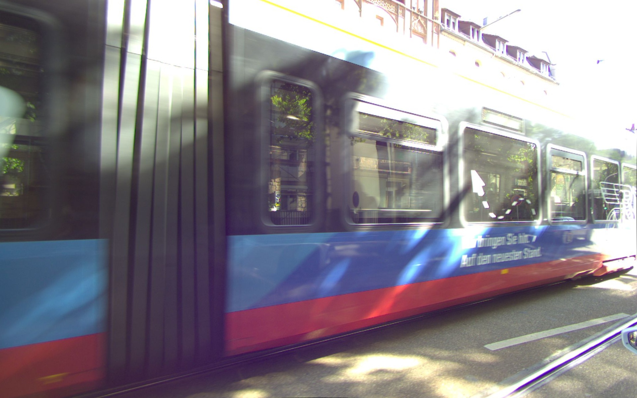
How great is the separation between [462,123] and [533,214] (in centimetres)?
251

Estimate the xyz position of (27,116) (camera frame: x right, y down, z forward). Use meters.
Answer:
(-1.70, -0.47, 1.89)

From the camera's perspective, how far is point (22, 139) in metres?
1.88

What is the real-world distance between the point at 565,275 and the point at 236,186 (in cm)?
772

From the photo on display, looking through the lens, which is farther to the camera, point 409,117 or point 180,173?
point 409,117

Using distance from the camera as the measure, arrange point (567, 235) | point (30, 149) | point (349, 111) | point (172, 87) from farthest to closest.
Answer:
point (567, 235), point (349, 111), point (172, 87), point (30, 149)

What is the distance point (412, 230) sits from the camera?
355 centimetres

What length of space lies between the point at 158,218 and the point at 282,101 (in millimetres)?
1366

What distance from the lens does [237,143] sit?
105 inches

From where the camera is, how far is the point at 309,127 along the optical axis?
9.66 feet

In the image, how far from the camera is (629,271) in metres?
7.74

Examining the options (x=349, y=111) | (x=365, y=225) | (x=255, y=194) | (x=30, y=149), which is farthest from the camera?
(x=349, y=111)

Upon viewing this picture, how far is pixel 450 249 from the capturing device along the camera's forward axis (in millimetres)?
3907

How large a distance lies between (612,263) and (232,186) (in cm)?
840

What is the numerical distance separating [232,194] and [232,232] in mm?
301

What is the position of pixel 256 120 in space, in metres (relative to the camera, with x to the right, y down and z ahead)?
(-0.54, -0.65, 2.72)

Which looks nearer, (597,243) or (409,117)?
(409,117)

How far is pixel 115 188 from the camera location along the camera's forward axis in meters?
2.06

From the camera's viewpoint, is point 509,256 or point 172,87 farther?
point 509,256

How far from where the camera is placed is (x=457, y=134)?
13.8 ft

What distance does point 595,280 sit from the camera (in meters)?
6.69

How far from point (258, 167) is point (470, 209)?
2.83m

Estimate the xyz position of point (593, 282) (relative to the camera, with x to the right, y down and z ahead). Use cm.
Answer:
(537, 153, 645)
